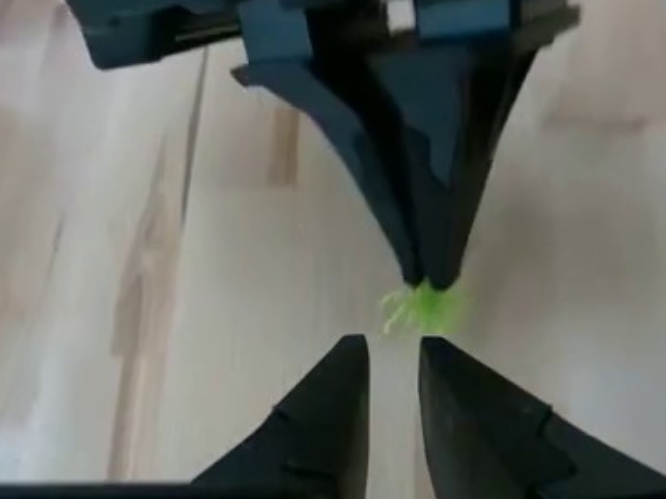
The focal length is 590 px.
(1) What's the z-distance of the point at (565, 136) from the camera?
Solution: 198 millimeters.
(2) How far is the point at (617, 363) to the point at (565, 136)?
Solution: 77 millimeters.
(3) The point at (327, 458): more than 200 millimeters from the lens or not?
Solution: No.
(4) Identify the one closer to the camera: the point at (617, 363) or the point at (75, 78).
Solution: The point at (617, 363).
